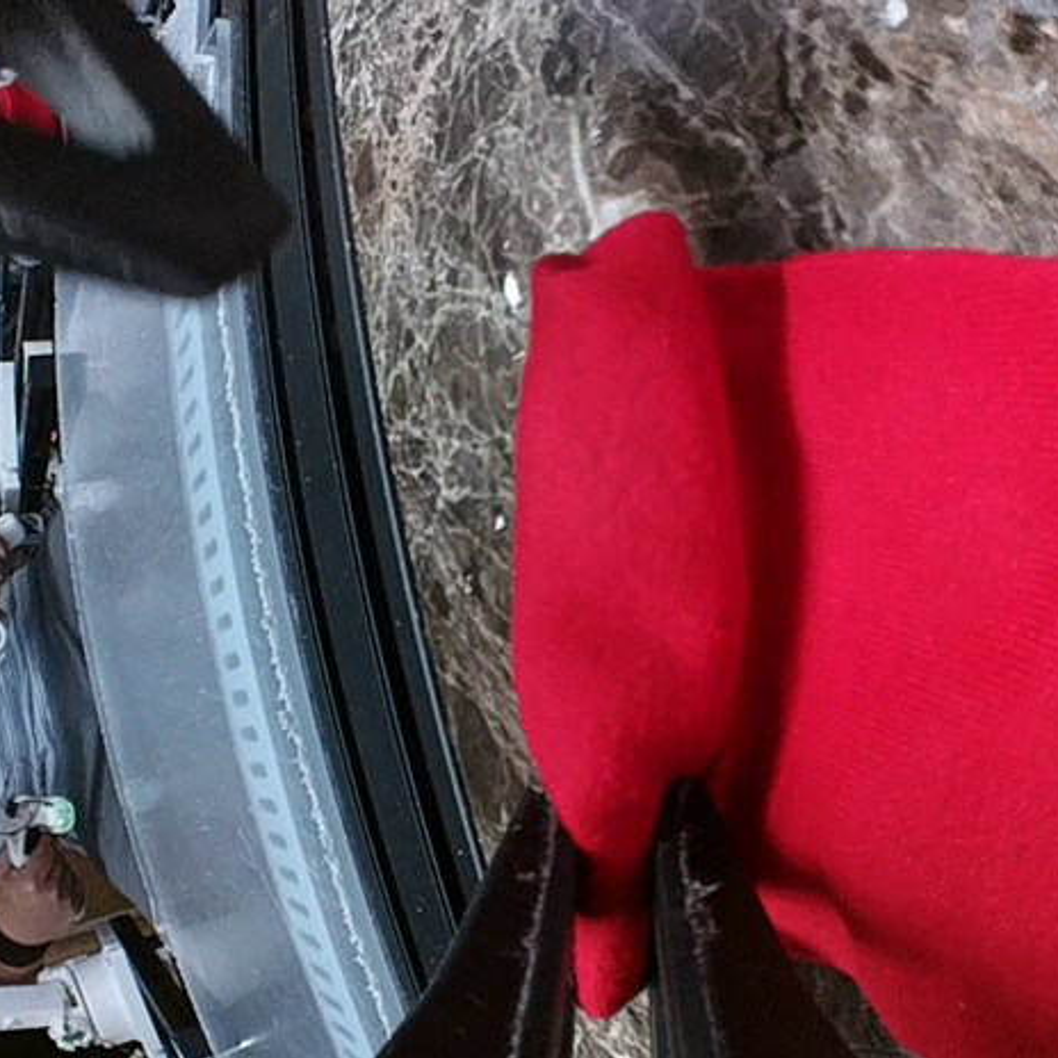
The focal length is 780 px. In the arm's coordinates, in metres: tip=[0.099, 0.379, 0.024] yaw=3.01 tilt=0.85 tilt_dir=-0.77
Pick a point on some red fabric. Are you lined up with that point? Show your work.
Red fabric: pixel (999, 593)
Going straight down, the gripper lands at: (621, 827)
Offset right in the picture ≈ 0.035 m
Offset up in the picture ≈ 0.029 m
Picture right, in the arm's axes = (cos(yaw), sin(yaw)) = (cos(3.01), sin(3.01)) = (-0.991, 0.131)
Picture up, in the arm's axes = (-sin(yaw), cos(yaw)) = (-0.131, -0.991)
Move = offset right × picture right + offset up × picture up = 0.035 × (-0.991, 0.131) + 0.029 × (-0.131, -0.991) = (-0.038, -0.024) m
New position = tip + move = (0.099, 0.379) + (-0.038, -0.024) = (0.061, 0.355) m
Distance to move = √((-0.038)² + (-0.024)²) = 0.045 m
Lined up (within 0.02 m)? 0.045 ≥ 0.02, so no
